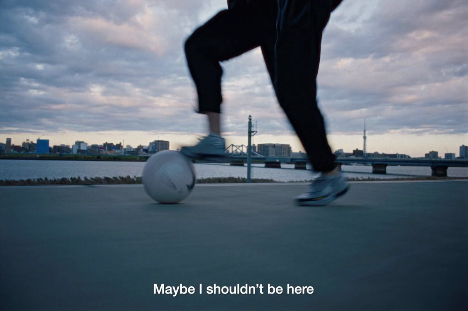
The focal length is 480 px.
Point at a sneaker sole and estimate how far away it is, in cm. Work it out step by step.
Location: (321, 199)
Opposite edges: (296, 204), (348, 190)
Size in pixels = √((348 - 296)² + (204 - 190)²) = 54 px
Physical size ≈ 22.9 cm
Distance = focal length × physical size / size in pixels = 480 × 22.9 / 54 = 203.6 cm
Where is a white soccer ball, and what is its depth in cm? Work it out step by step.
Location: (168, 177)
Opposite edges: (159, 151), (177, 202)
Size in pixels = √((177 - 159)² + (202 - 151)²) = 54 px
Physical size ≈ 23.9 cm
Distance = focal length × physical size / size in pixels = 480 × 23.9 / 54 = 212.4 cm
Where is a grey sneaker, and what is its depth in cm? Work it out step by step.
Location: (324, 191)
Opposite edges: (296, 203), (345, 181)
Size in pixels = √((345 - 296)² + (203 - 181)²) = 54 px
Physical size ≈ 23.1 cm
Distance = focal length × physical size / size in pixels = 480 × 23.1 / 54 = 205.3 cm
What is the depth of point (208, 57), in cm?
214.3
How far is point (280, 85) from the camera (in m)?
1.947
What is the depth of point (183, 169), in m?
2.148
